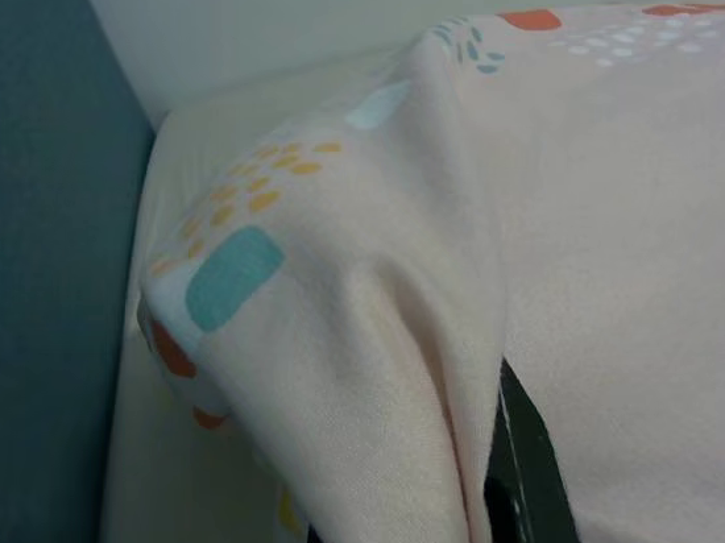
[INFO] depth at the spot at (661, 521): 9.0 cm
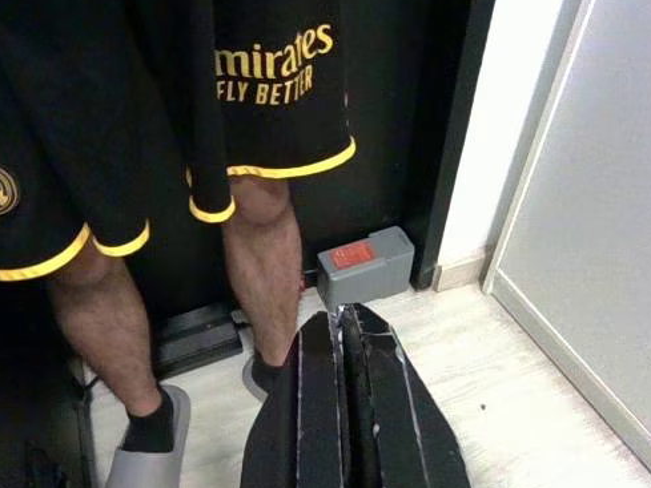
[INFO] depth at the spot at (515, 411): 92.1 cm
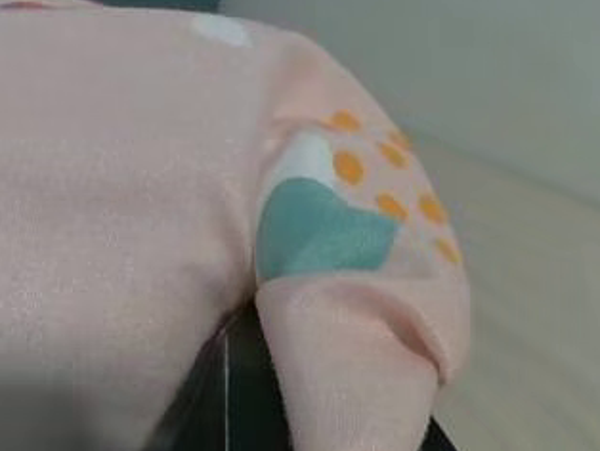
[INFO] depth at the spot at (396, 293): 9.0 cm
